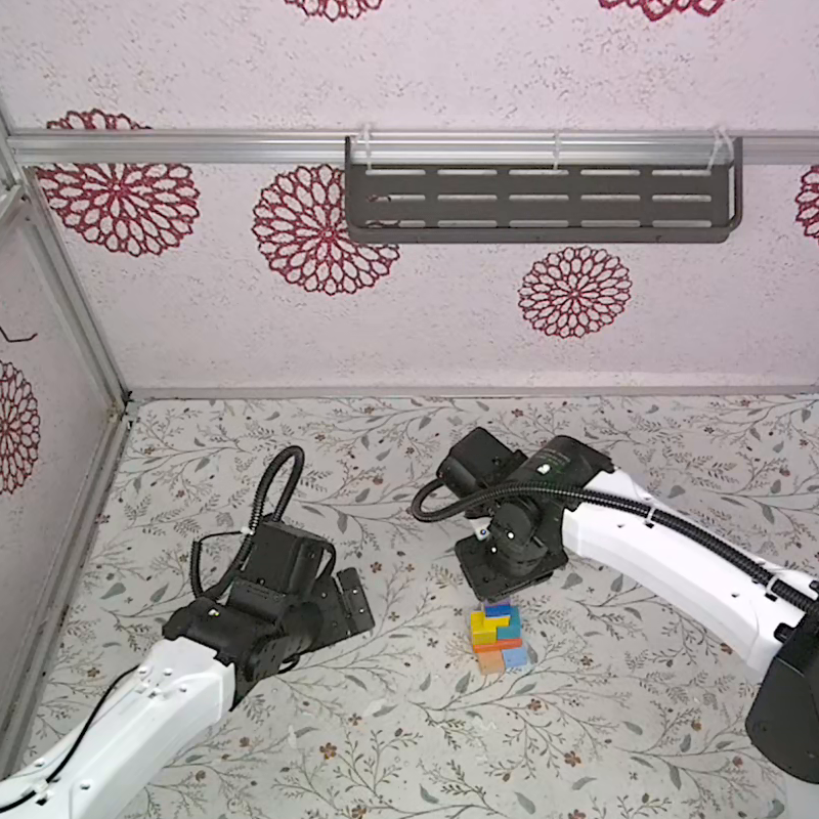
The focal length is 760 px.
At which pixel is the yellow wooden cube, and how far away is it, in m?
(479, 618), 0.897 m
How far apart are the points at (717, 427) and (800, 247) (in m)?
0.287
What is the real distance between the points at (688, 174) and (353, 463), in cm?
61.1
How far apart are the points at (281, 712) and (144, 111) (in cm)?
74.5
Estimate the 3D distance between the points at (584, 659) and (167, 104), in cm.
84.8
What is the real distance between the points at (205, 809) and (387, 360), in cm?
70.2
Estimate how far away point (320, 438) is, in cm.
118.0
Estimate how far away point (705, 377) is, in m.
1.280
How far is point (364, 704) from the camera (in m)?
0.913
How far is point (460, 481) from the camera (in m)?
0.690
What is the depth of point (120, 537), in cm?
106.5
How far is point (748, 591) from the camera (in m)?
0.516
